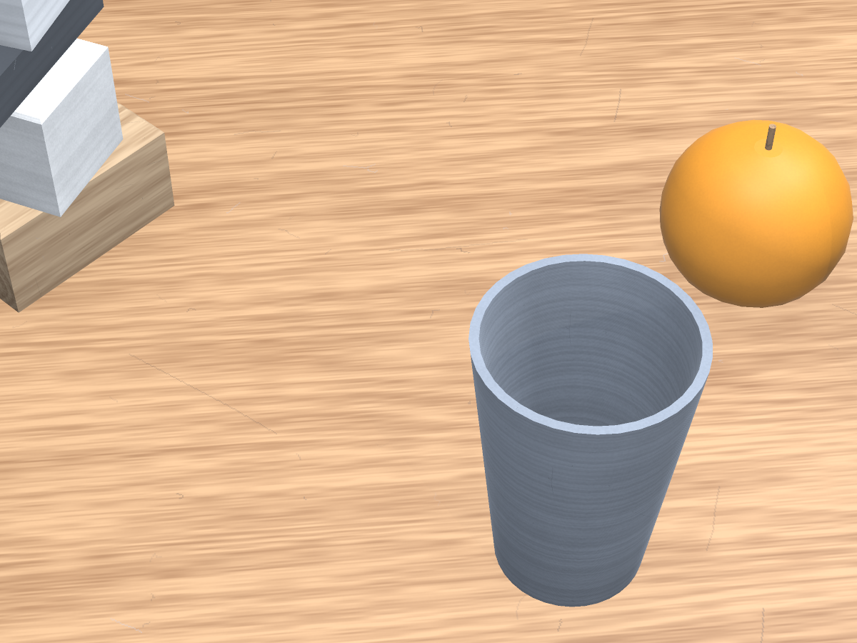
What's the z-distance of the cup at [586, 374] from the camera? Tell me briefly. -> Close to 55.6 centimetres.
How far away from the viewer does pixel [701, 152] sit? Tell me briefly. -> Roughly 62.5 centimetres from the viewpoint.
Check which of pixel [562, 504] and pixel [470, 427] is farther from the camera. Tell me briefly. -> I'd go with pixel [470, 427].
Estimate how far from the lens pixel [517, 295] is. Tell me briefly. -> Somewhere near 52.6 centimetres.
